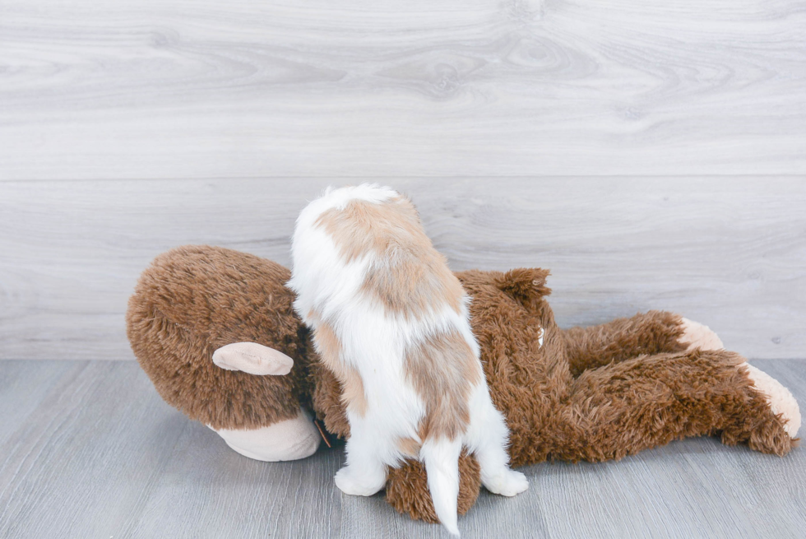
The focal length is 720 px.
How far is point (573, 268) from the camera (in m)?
0.79
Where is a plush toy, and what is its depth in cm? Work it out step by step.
Pixel: (525, 364)
Edge pixels: (131, 340), (797, 409)
Size in the image = sqrt((797 - 131)^2 + (409 - 340)^2) = 670 px
True size ≈ 60.0 cm
Distance = focal length * true size / size in the image = 720 * 60.0 / 670 = 64.5 cm
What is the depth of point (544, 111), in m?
0.73
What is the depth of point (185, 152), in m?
0.76
